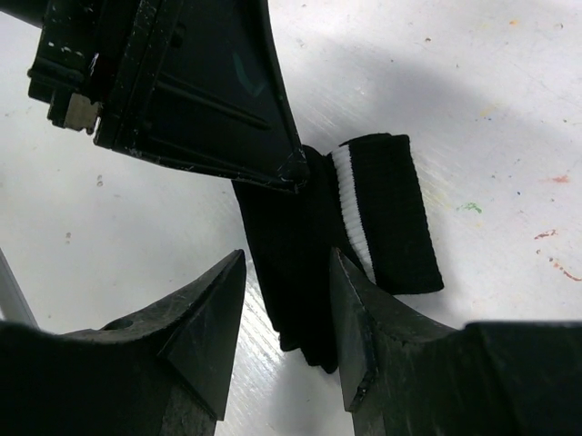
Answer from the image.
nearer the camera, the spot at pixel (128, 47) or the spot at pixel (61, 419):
spot at pixel (61, 419)
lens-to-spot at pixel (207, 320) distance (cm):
9.4
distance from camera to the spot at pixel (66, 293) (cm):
21.7
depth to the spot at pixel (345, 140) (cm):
19.5
